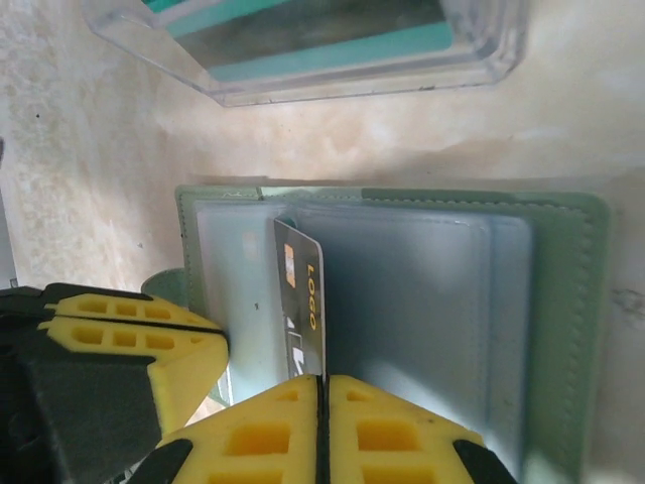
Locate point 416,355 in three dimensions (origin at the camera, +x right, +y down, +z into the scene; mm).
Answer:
(24, 28, 101)

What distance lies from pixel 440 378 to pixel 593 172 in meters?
0.06

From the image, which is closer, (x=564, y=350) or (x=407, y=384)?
(x=564, y=350)

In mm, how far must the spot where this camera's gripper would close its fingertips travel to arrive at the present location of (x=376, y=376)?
23

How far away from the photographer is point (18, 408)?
11.9 cm

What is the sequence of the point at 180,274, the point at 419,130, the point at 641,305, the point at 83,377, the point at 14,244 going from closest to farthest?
the point at 641,305 < the point at 419,130 < the point at 83,377 < the point at 180,274 < the point at 14,244

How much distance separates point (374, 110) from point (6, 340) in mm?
132

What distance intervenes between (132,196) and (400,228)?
0.18 metres

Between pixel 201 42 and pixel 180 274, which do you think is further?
pixel 180 274

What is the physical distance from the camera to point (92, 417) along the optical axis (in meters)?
0.13

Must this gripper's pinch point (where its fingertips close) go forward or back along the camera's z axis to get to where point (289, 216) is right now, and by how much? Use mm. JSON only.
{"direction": "forward", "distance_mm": 33}

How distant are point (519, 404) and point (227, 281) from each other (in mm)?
111

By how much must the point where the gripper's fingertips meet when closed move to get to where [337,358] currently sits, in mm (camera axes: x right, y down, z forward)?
(4, -1, 28)

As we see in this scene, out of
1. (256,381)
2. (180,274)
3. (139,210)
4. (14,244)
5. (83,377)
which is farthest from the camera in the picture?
(14,244)

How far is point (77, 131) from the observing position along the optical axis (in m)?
0.27

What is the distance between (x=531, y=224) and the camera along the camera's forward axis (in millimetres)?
82

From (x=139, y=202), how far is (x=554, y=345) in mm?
210

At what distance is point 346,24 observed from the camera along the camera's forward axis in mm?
86

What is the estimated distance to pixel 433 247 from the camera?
0.301 ft

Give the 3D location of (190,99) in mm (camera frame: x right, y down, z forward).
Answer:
(-55, -62, 166)

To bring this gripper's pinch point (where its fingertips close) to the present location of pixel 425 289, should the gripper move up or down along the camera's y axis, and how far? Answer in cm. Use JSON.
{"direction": "up", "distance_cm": 2.5}

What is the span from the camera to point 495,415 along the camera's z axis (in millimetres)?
90

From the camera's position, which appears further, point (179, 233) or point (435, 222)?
point (179, 233)

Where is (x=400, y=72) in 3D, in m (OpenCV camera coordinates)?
(0.019, -0.042, 0.096)

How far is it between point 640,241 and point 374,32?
6.7 centimetres

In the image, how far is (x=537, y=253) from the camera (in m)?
0.08

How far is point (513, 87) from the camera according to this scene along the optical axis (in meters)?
0.08
